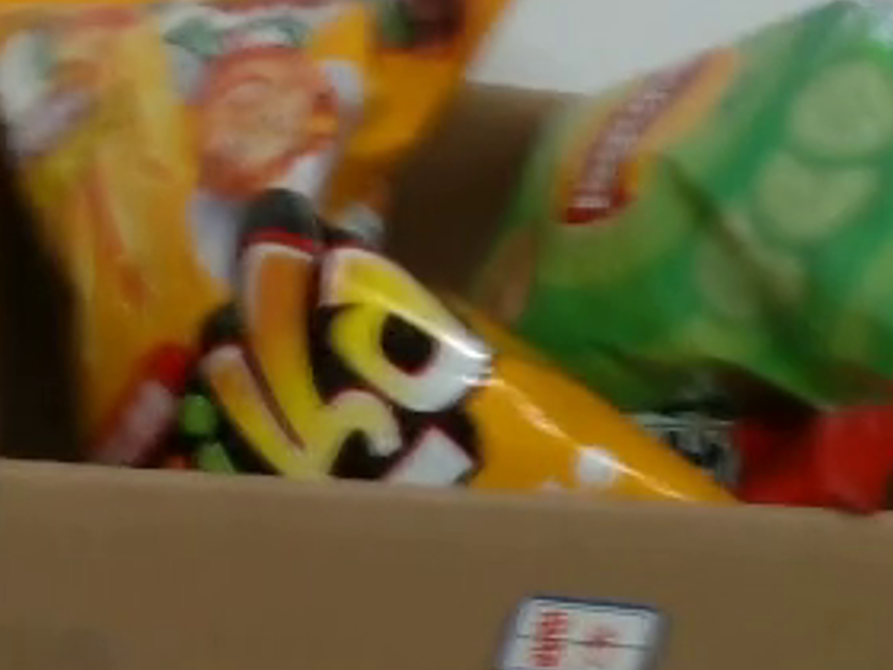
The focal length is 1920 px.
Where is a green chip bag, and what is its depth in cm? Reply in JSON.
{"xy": [808, 208], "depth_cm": 43.8}
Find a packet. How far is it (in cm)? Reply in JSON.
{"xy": [180, 94], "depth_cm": 46.9}
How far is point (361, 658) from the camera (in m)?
0.444
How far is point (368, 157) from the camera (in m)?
0.491
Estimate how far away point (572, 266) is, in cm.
49.0
